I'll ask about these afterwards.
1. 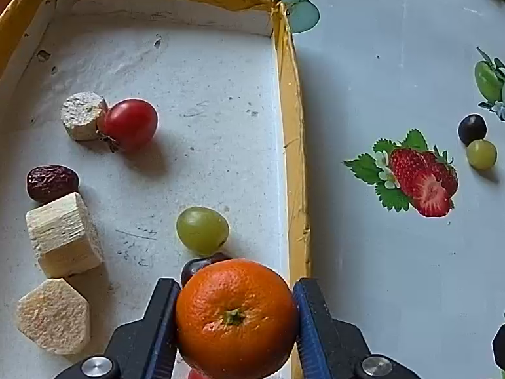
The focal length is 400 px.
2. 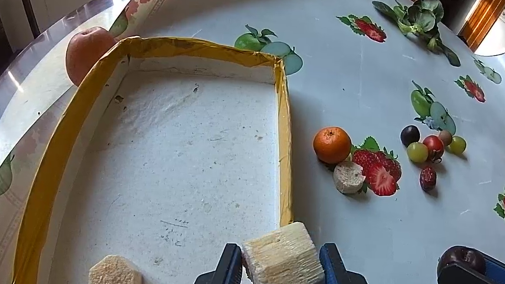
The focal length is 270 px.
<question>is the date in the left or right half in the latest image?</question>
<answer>right</answer>
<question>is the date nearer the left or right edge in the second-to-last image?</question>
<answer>left</answer>
